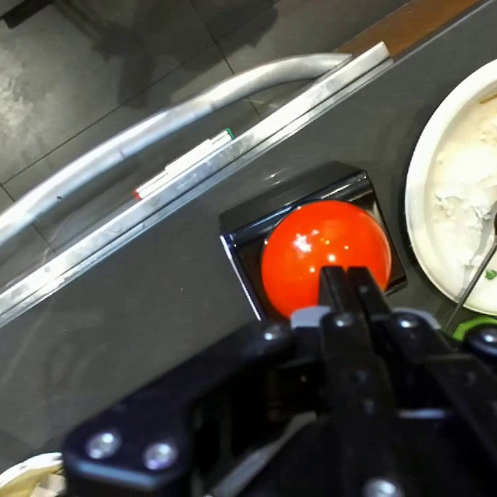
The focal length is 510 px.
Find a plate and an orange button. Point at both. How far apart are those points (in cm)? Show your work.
Plate: at (419, 193), depth ≈ 40.6 cm
Orange button: at (310, 242), depth ≈ 31.9 cm
Difference in the image plane ≈ 10.4 cm
Depth difference = 40.6 - 31.9 = 8.7 cm
Total distance = sqrt(difference in the image plane^2 + depth difference^2) = sqrt(10.4^2 + 8.7^2) = 13.6 cm
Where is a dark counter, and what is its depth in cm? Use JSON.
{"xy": [148, 332], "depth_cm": 42.5}
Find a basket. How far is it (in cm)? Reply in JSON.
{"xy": [21, 469], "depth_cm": 38.5}
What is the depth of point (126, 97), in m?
1.15
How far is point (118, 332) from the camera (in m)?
0.42
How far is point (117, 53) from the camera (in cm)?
112.7
